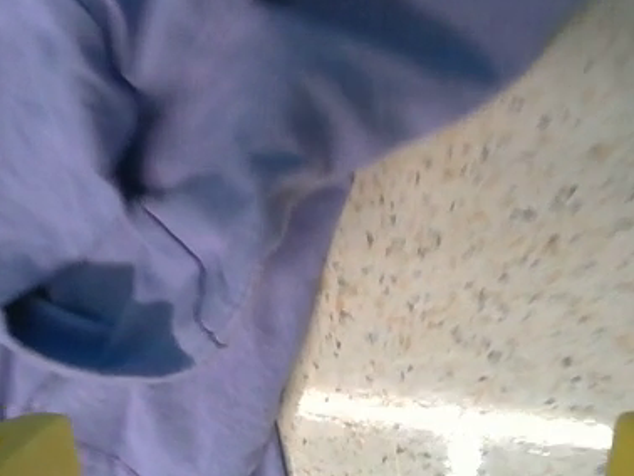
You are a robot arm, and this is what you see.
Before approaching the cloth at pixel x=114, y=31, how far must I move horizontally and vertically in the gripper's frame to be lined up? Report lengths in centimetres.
Left: 5 cm, up: 4 cm
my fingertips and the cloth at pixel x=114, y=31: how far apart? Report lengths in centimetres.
About 11 cm
